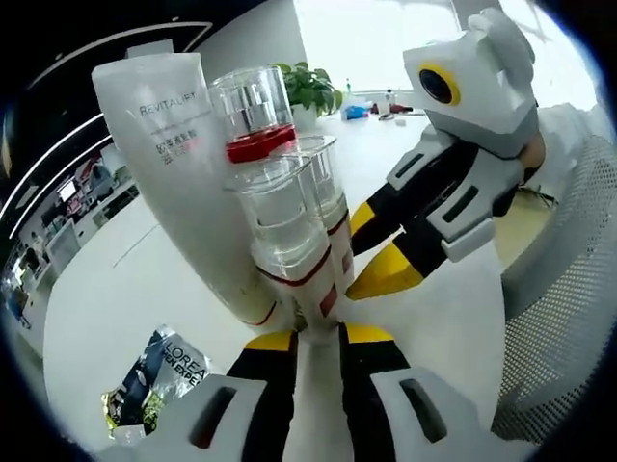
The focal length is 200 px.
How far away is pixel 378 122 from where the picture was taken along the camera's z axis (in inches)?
31.81

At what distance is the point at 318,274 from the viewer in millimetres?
86

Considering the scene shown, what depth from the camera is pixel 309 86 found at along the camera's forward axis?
692 mm

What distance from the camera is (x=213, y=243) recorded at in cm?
8.1

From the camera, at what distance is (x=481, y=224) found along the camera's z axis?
0.075 metres

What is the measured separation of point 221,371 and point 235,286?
0.087m

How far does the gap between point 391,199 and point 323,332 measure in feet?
0.318

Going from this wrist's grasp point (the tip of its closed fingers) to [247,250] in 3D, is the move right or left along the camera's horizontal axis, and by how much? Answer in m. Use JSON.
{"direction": "left", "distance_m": 0.031}

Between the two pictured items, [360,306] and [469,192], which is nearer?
[469,192]

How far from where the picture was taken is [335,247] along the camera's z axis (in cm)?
10.4

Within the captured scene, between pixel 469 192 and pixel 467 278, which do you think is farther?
pixel 467 278

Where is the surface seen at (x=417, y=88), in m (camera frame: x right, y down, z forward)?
(0.066, -0.091, 0.094)

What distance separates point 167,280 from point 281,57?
8.970ft

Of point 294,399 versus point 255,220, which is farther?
point 294,399

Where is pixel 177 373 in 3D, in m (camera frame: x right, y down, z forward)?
(-0.112, 0.118, 0.109)

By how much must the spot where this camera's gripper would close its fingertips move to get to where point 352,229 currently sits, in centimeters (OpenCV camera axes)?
(3.0, -5.2, 1.9)

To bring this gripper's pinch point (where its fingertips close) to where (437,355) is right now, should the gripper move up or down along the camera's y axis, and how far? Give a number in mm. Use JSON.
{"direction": "down", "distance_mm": 37}

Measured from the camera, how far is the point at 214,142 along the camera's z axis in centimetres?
7.9

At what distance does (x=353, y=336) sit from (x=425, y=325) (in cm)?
8.2

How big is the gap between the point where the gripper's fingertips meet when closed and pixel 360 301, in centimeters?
5.2

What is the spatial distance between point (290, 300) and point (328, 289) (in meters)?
0.019

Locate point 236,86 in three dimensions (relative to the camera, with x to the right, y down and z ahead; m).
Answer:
(-0.039, -0.073, 0.078)

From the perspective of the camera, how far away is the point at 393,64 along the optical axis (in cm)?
147.1

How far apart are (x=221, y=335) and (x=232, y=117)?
164mm

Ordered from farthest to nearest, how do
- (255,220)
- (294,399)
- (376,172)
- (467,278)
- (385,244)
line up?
(376,172) → (385,244) → (467,278) → (294,399) → (255,220)

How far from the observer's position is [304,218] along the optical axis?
0.077 meters

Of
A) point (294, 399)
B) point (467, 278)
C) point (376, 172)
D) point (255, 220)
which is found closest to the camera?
point (255, 220)
